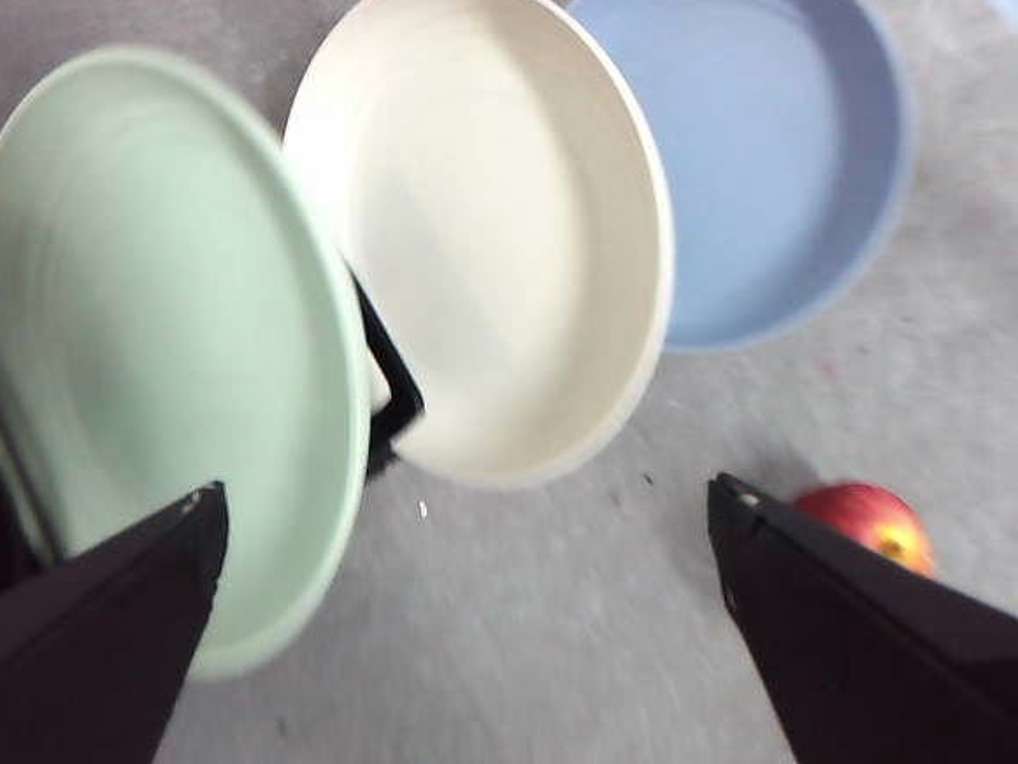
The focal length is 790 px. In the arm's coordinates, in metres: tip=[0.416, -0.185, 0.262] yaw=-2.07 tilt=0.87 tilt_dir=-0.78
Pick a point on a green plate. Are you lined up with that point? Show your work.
Green plate: at (162, 324)
Going straight down, the gripper lands at: (294, 659)
Gap right in the picture ≈ -0.069 m
Gap up in the picture ≈ 0.108 m
Picture right, in the arm's axes = (cos(yaw), sin(yaw)) = (cos(-2.07), sin(-2.07)) = (-0.479, -0.878)
Picture up, in the arm's axes = (-sin(yaw), cos(yaw)) = (0.878, -0.479)
Move = gap right · picture right + gap up · picture up = -0.069 · (-0.479, -0.878) + 0.108 · (0.878, -0.479) = (0.128, 0.009) m
New position = tip + move = (0.416, -0.185) + (0.128, 0.009) = (0.544, -0.176) m
Distance to move = √(0.128² + 0.009²) = 0.128 m
Lined up (within 0.02 m)? 0.128 ≥ 0.02, so no
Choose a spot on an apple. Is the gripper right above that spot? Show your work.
Apple: at (867, 513)
Going straight down, the gripper lands at: (294, 659)
Gap right in the picture ≈ 0.263 m
Gap up in the picture ≈ 0.066 m
Picture right, in the arm's axes = (cos(yaw), sin(yaw)) = (cos(-2.07), sin(-2.07)) = (-0.479, -0.878)
Picture up, in the arm's axes = (-sin(yaw), cos(yaw)) = (0.878, -0.479)
Move = gap right · picture right + gap up · picture up = 0.263 · (-0.479, -0.878) + 0.066 · (0.878, -0.479) = (-0.068, -0.263) m
New position = tip + move = (0.416, -0.185) + (-0.068, -0.263) = (0.348, -0.448) m
Distance to move = √((-0.068)² + (-0.263)²) = 0.272 m
Lined up (within 0.02 m)? 0.272 ≥ 0.02, so no
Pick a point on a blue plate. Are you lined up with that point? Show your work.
Blue plate: at (762, 71)
Going straight down, the gripper lands at: (294, 659)
Gap right in the picture ≈ 0.193 m
Gap up in the picture ≈ 0.267 m
Picture right, in the arm's axes = (cos(yaw), sin(yaw)) = (cos(-2.07), sin(-2.07)) = (-0.479, -0.878)
Picture up, in the arm's axes = (-sin(yaw), cos(yaw)) = (0.878, -0.479)
Move = gap right · picture right + gap up · picture up = 0.193 · (-0.479, -0.878) + 0.267 · (0.878, -0.479) = (0.142, -0.297) m
New position = tip + move = (0.416, -0.185) + (0.142, -0.297) = (0.558, -0.482) m
Distance to move = √(0.142² + (-0.297)²) = 0.329 m
Lined up (within 0.02 m)? 0.329 ≥ 0.02, so no
